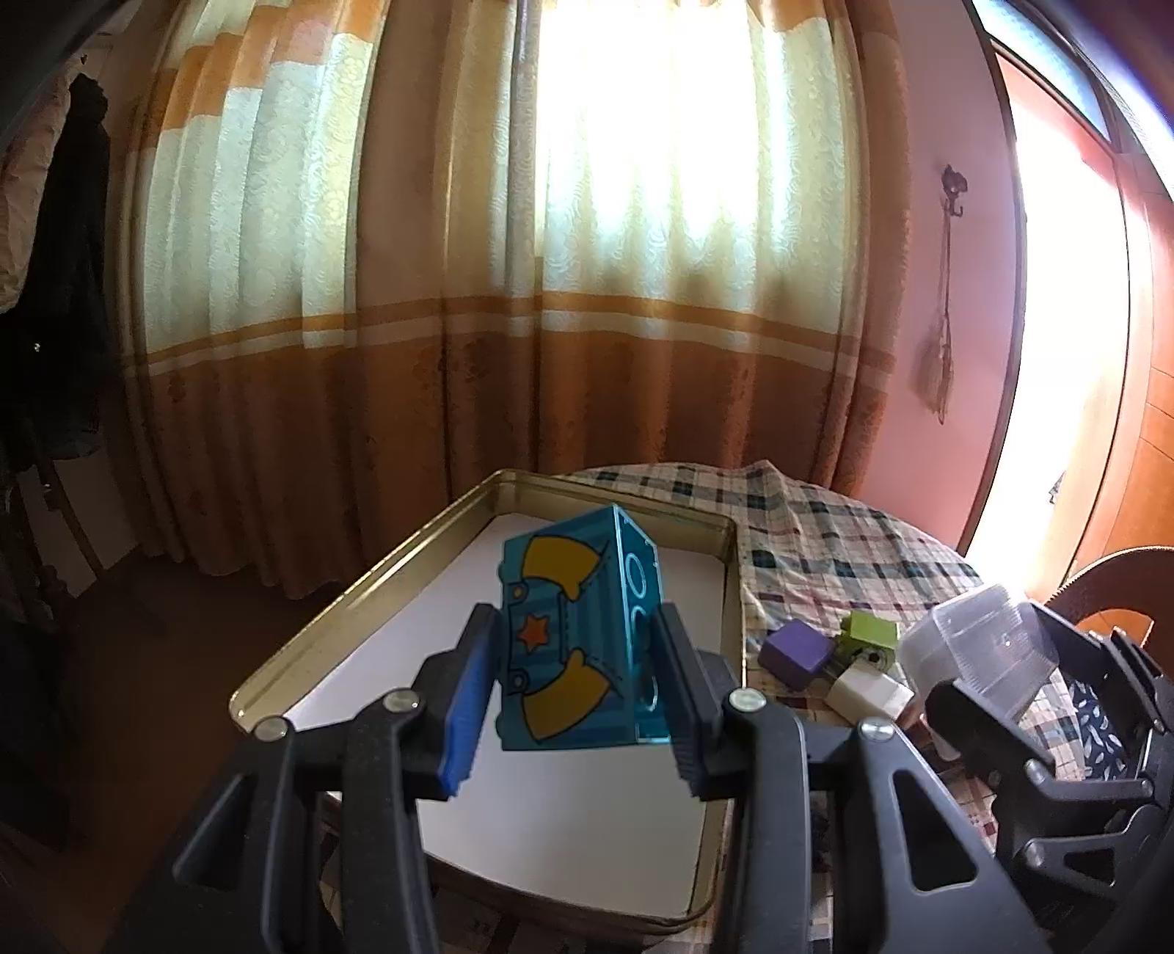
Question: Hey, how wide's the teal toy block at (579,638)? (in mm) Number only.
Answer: 38

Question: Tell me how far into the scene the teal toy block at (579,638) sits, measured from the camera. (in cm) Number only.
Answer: 10.6

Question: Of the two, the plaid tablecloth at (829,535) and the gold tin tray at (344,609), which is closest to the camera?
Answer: gold tin tray

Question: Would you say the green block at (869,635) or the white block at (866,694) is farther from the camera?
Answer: green block

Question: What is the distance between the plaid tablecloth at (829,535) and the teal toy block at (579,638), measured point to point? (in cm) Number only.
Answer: 38.8

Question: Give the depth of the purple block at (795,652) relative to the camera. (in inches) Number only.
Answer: 9.5

